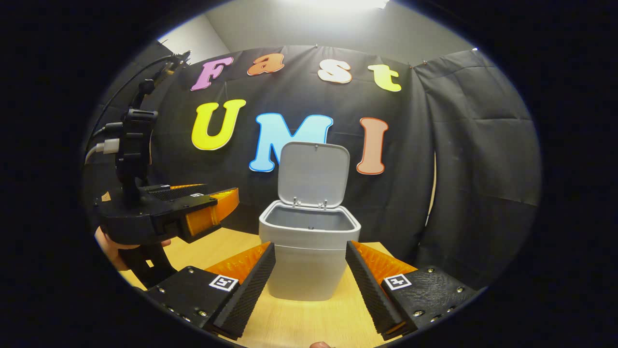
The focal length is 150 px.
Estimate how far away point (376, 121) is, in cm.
64.1
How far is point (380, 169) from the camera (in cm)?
68.8
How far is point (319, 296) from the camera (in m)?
0.288
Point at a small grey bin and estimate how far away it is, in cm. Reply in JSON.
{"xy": [307, 259], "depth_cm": 26.7}
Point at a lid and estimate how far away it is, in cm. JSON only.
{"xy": [314, 163], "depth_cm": 41.9}
